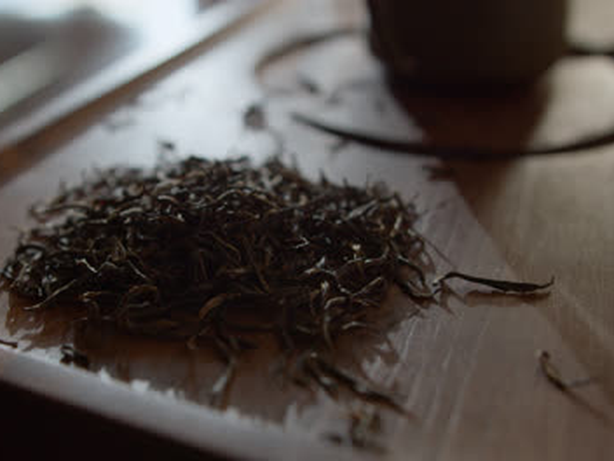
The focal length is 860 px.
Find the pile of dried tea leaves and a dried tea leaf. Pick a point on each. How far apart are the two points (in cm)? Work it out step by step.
Pile of dried tea leaves: at (224, 262), depth ~ 17.9 cm
Dried tea leaf: at (499, 283), depth ~ 17.9 cm
Offset in the image plane ~ 5.7 cm
Depth offset = 17.9 - 17.9 = 0.0 cm
Total distance = sqrt(offset in the image plane**2 + depth offset**2) = sqrt(5.7**2 + 0.0**2) = 5.7 cm
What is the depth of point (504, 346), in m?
0.164
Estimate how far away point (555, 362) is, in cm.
15.9
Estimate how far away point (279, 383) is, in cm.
16.0
